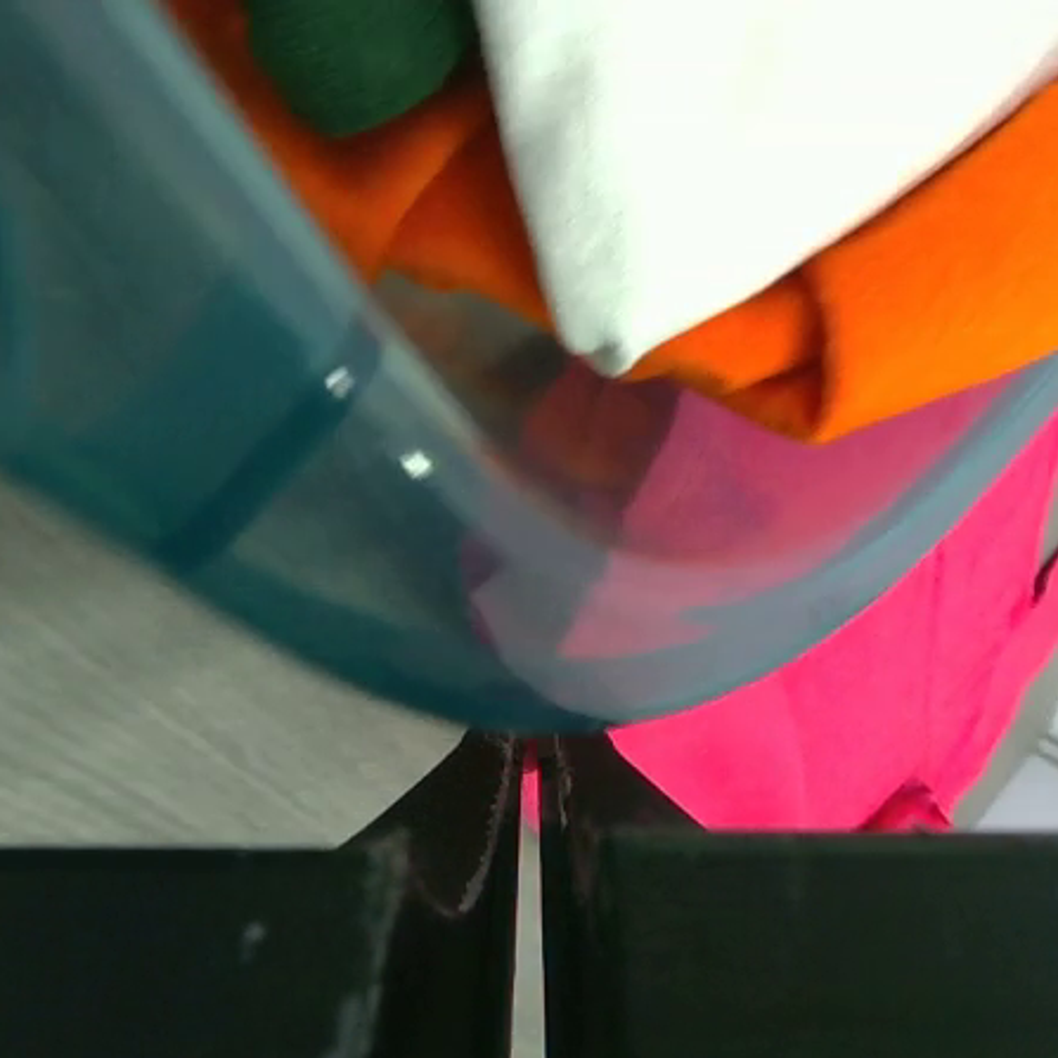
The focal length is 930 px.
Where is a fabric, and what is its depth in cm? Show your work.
Pixel: (349, 60)
Endpoints: (261, 67), (455, 67)
Apparent size = 455 - 261 = 194 px
Actual size ≈ 1.5 cm
Distance = focal length × actual size / apparent size = 930 × 1.5 / 194 = 7.2 cm
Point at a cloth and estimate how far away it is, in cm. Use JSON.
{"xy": [685, 166], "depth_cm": 8.0}
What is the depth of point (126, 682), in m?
0.14
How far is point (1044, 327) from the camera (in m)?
0.10
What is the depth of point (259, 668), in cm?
16.1
